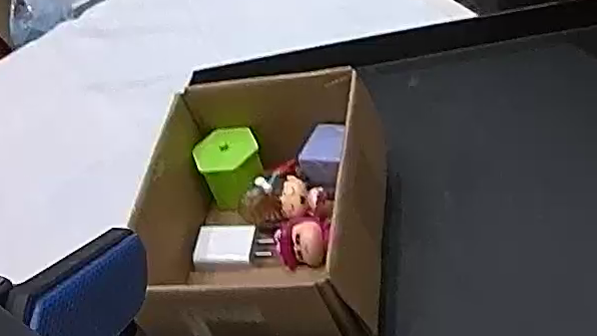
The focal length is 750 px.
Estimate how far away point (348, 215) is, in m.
0.49
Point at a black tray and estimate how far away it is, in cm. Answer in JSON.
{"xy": [503, 251], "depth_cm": 54.6}
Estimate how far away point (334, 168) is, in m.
0.58
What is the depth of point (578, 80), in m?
0.66
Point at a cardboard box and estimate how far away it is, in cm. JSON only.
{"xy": [247, 310], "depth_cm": 45.6}
